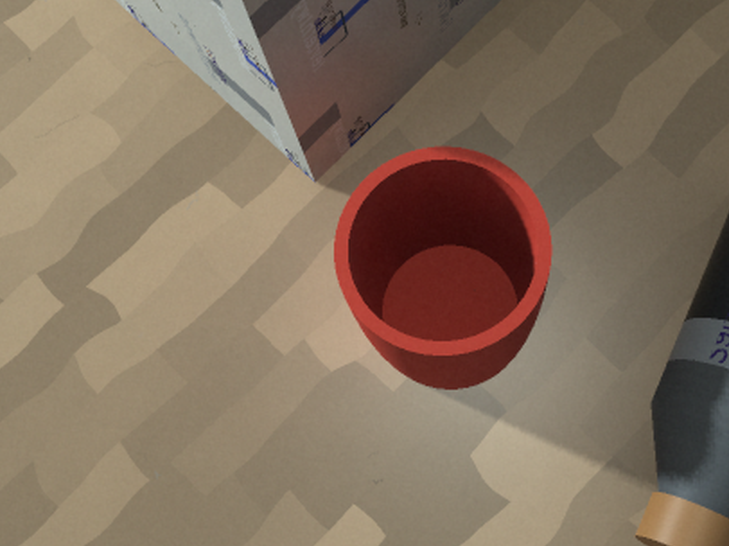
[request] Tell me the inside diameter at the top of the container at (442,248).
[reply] about 50 mm
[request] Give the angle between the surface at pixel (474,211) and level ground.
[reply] about 87 deg
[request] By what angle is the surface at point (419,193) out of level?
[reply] about 89 deg
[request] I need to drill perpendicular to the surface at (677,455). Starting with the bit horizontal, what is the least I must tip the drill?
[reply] about 36 deg
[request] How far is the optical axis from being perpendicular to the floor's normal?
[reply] about 74 deg
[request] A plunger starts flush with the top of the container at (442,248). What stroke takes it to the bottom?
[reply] about 68 mm
